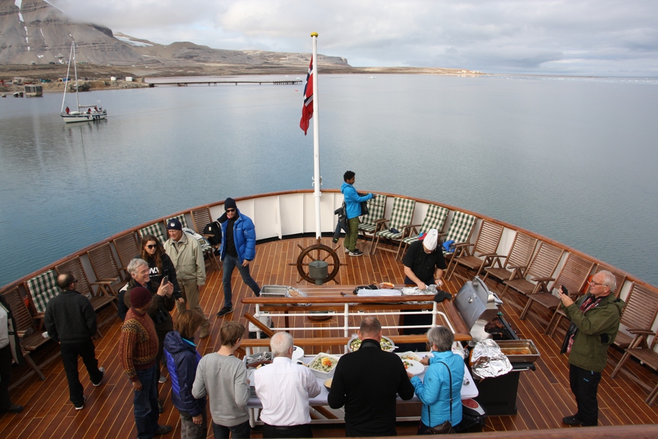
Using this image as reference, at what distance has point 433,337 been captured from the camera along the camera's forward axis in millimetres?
2783

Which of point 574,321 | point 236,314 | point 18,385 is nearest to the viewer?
point 574,321

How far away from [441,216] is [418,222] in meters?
0.55

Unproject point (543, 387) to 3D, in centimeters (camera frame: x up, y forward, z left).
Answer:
(-169, 434, -215)

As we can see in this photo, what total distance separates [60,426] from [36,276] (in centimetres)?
192

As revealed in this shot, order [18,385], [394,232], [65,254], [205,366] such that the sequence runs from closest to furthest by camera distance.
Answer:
[205,366] < [18,385] < [394,232] < [65,254]

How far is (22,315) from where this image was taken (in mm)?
4707

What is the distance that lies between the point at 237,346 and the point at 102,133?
35086mm

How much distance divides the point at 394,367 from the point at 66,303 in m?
2.79

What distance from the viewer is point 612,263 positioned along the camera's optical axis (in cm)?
1245

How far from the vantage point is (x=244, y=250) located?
17.2 feet

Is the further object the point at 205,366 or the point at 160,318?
the point at 160,318

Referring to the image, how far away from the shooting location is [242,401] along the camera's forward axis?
105 inches

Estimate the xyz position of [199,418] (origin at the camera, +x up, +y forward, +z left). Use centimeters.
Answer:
(-138, 299, 90)

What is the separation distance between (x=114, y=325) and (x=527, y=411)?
4.81 meters

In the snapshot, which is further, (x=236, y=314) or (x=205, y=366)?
(x=236, y=314)

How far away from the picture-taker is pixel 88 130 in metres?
33.8

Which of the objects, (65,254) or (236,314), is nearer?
(236,314)

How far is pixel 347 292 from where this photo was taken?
4555 mm

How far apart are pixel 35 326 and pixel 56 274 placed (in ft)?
2.12

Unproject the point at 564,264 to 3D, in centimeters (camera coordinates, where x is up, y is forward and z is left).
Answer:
(-60, 571, -312)

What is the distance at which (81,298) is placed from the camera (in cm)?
365

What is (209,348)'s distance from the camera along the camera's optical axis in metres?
4.94
